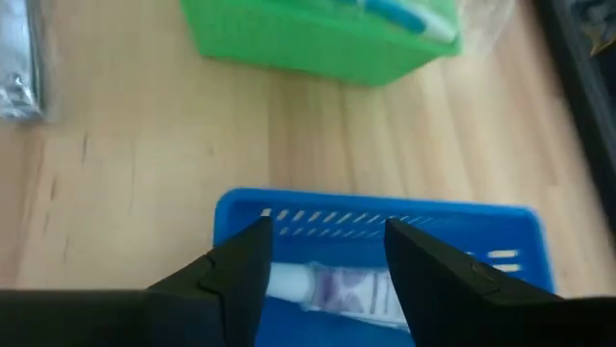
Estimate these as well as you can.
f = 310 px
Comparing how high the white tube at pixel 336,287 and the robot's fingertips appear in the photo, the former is lower.
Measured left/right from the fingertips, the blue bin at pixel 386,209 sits 2.3 cm right.
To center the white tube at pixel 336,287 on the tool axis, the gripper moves 0.4 cm right and 4.6 cm down.
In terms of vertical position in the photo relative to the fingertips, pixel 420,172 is further up.
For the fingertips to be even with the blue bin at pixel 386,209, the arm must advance 2.2 cm.
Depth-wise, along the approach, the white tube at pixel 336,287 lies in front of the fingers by 2.4 cm.
